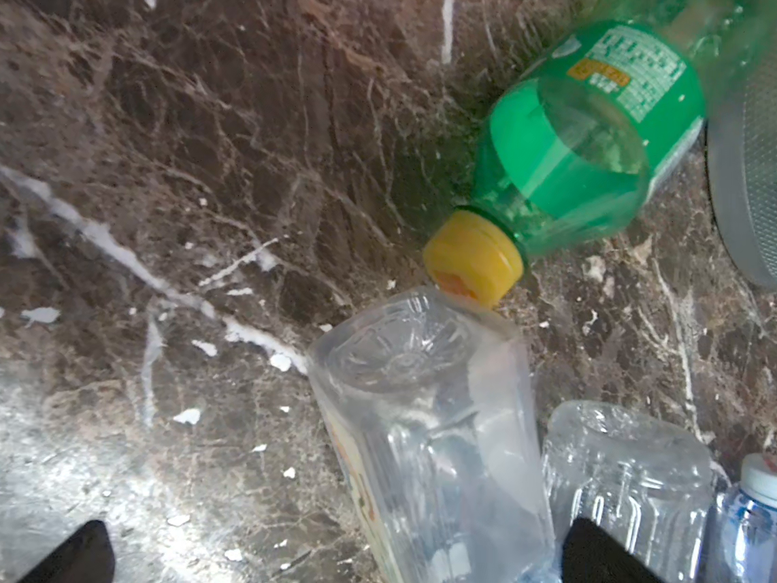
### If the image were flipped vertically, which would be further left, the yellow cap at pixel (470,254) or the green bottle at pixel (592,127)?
the yellow cap

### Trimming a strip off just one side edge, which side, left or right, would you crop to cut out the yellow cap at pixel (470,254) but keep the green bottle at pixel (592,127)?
left

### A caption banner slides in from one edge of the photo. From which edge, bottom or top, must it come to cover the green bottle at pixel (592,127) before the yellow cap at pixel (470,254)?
top

